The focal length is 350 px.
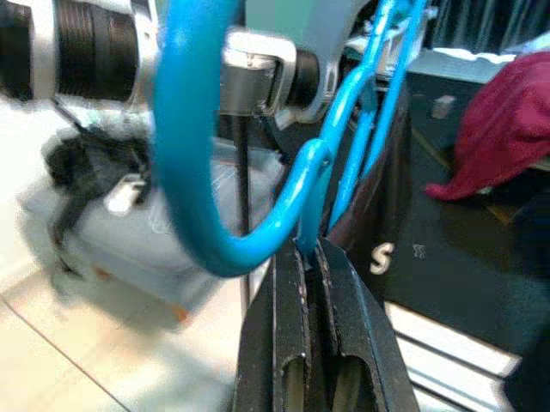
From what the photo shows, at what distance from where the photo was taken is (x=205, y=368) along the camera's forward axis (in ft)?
2.990

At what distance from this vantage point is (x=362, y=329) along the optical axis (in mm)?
69

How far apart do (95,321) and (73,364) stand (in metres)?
0.125

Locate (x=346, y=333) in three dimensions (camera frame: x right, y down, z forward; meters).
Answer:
(0.014, 0.026, 0.068)

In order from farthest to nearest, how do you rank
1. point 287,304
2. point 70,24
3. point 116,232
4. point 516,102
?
1. point 516,102
2. point 116,232
3. point 70,24
4. point 287,304

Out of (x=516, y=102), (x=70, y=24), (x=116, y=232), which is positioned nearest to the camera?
(x=70, y=24)

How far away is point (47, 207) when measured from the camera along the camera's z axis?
889 mm

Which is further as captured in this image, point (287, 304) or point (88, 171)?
point (88, 171)

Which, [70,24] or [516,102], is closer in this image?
[70,24]

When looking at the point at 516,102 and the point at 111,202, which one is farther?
the point at 516,102

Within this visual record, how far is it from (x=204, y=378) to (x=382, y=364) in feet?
3.112

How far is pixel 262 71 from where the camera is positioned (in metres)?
0.246

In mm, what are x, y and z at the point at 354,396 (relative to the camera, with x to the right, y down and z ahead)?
(15, 36, 64)

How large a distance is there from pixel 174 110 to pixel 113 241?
0.823m

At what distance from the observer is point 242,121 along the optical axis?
0.437 m

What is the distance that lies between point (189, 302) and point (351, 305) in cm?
87.9

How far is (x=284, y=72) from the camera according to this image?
0.828ft

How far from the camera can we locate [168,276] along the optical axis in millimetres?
772

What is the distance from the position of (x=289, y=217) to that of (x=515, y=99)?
1473mm

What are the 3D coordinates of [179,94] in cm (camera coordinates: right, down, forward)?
(-1.9, -2.1, 6.9)

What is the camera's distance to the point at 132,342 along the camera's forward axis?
0.962m

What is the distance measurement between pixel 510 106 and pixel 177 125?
1.484 m

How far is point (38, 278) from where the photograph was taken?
3.484ft
